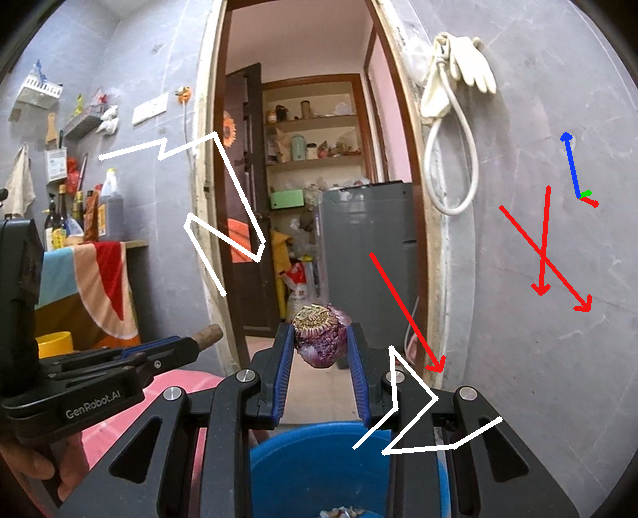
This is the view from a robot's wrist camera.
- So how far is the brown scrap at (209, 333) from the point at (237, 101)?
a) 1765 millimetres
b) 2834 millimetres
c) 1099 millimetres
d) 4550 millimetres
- a)
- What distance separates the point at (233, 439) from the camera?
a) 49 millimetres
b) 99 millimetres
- a)
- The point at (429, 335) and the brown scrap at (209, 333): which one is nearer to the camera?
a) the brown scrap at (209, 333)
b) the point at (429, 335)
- a)
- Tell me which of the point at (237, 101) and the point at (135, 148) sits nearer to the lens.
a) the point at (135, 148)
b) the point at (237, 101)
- a)
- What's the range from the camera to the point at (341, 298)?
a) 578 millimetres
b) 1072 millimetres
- b)
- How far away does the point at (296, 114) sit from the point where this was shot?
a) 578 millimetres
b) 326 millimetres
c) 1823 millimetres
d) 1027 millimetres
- c)
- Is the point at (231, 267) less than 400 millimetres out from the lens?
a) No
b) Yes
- a)
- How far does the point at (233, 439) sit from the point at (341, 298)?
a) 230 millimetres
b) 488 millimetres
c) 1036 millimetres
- c)
